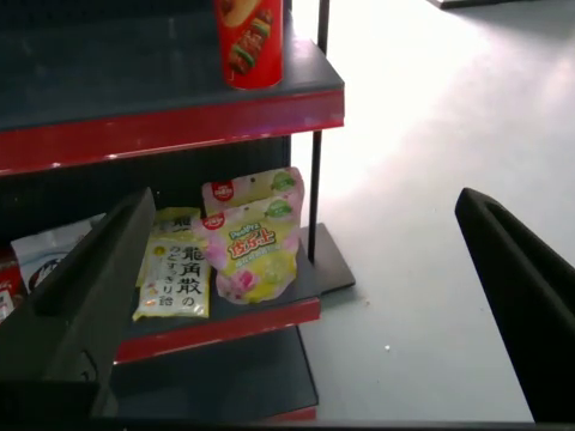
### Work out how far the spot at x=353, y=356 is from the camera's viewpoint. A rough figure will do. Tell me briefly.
About 47 inches from the camera.

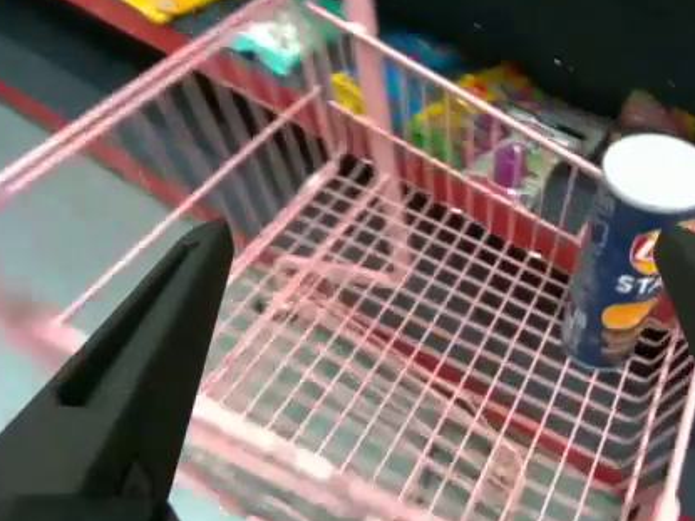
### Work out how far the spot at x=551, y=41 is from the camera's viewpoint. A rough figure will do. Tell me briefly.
About 31 inches from the camera.

